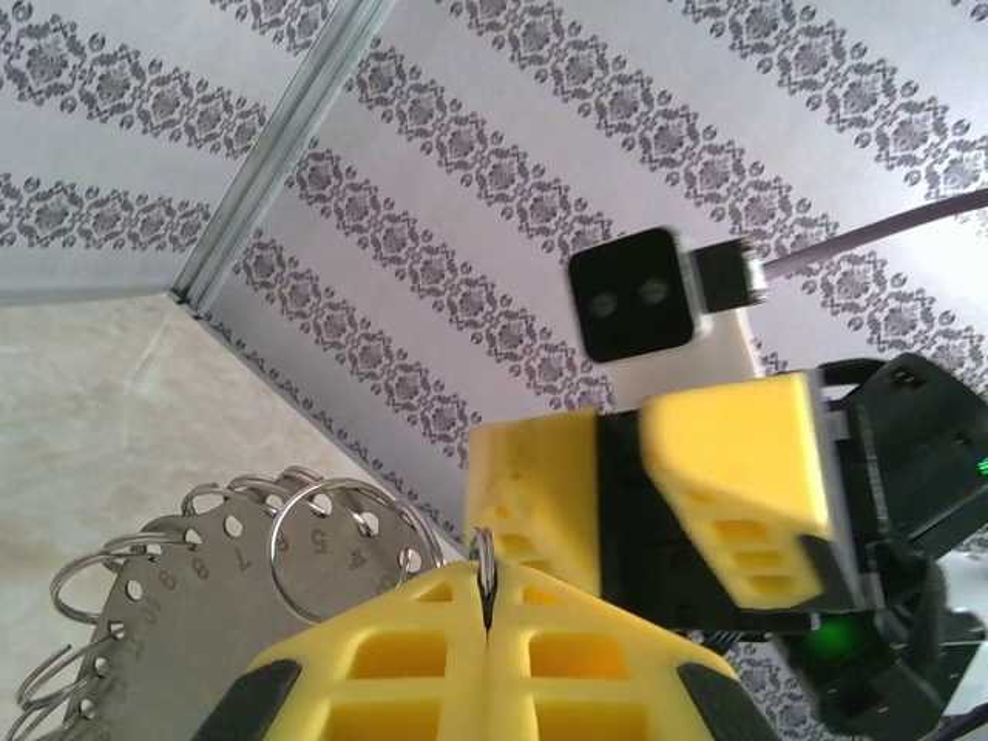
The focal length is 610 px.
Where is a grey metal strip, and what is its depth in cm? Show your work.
Location: (317, 84)
Edges: (261, 136), (295, 156)
Size in pixels = √((295 - 261)² + (156 - 136)²) = 39 px
True size ≈ 4.4 cm
Distance = focal length × true size / size in pixels = 610 × 4.4 / 39 = 68.8 cm
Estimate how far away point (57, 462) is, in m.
0.428
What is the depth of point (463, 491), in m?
0.752
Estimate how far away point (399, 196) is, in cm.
70.7
